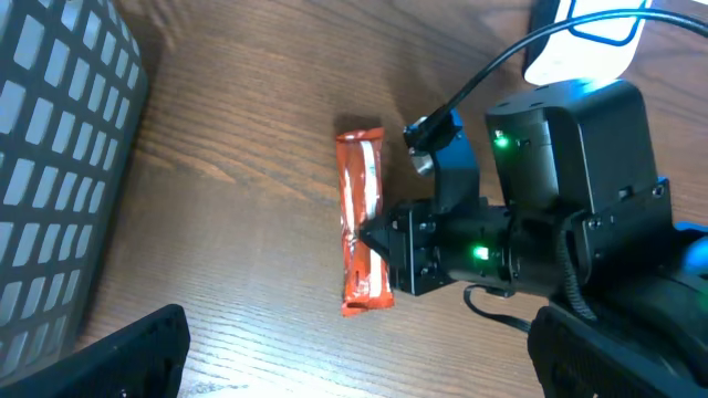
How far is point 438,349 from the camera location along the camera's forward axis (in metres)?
0.36

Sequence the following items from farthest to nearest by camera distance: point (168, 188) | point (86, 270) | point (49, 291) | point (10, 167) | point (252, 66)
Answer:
point (252, 66)
point (168, 188)
point (86, 270)
point (49, 291)
point (10, 167)

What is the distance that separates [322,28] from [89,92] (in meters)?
0.23

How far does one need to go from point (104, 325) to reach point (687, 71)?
69.3 cm

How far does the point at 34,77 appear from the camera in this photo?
0.19 meters

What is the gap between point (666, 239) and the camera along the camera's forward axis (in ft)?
0.58

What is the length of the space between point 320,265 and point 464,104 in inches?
9.10

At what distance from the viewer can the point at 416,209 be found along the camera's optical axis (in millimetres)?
252

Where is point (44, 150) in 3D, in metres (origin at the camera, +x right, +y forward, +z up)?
(-0.188, 0.214, 0.029)

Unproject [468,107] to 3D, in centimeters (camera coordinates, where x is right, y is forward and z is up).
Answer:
(12.1, 39.1, 10.0)

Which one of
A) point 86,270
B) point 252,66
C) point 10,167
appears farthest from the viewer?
point 252,66

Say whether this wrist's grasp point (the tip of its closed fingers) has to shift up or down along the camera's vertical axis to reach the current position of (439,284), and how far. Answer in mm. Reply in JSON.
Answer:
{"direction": "down", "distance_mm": 30}

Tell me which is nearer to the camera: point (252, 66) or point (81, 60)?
point (81, 60)

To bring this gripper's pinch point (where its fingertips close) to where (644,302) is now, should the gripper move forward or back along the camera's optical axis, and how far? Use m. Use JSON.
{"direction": "forward", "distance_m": 0.046}

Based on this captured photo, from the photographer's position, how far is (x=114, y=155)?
0.30 meters

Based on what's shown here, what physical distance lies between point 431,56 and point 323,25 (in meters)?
0.12

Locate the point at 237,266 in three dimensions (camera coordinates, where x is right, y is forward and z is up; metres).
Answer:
(-0.116, 0.346, -0.065)

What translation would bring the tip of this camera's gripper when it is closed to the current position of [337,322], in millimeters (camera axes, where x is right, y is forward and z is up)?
(-18, 255, -86)

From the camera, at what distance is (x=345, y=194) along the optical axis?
0.35 metres

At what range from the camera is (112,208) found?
0.34 metres

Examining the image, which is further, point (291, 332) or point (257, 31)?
point (257, 31)

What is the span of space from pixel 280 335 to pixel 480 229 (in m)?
0.22

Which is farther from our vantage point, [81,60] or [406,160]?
[406,160]

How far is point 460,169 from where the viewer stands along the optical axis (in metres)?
0.26

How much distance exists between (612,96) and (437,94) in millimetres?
247

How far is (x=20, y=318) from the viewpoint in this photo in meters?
0.23

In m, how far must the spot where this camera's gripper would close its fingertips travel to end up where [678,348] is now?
0.12
